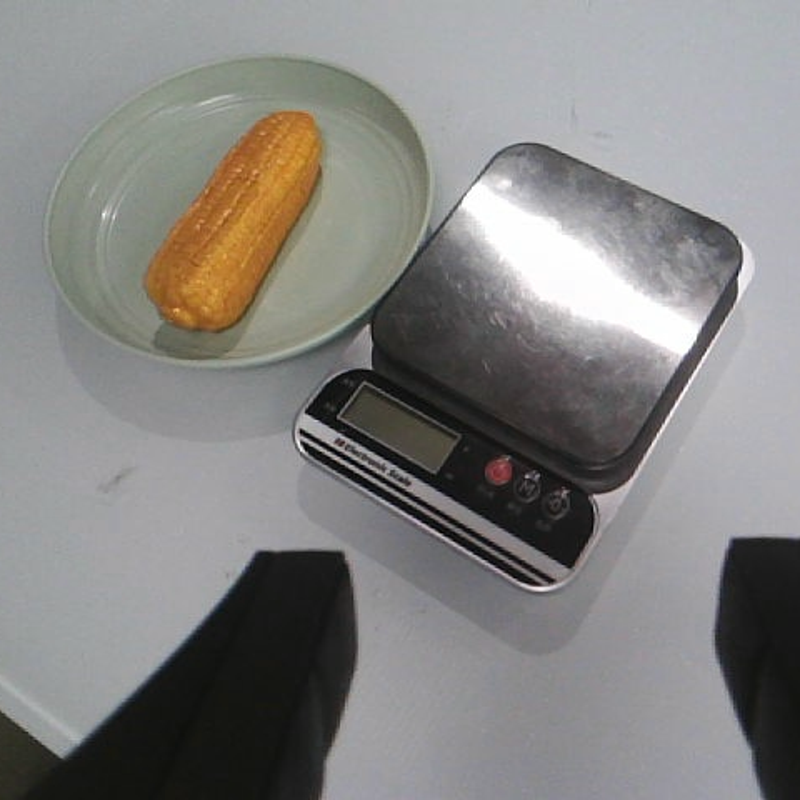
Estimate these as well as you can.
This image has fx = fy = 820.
Q: Between the scale at (509, 387) and the corn, which is wider in real life?
[A] the scale [B] the corn
A: [A] the scale
Q: In this image, would the scale at (509, 387) be right or left of the corn?
[A] right [B] left
A: [A] right
Q: Assuming the corn stays put, should the scale at (509, 387) be carried down or up in the picture to reach it?
[A] down [B] up
A: [B] up
Q: Getting the plate at (145, 162) to the scale at (509, 387) means moving it which way on screen, right or left?
[A] left [B] right
A: [B] right
Q: To reach the plate at (145, 162), which vertical direction in the picture must the scale at (509, 387) travel?
[A] up [B] down
A: [A] up
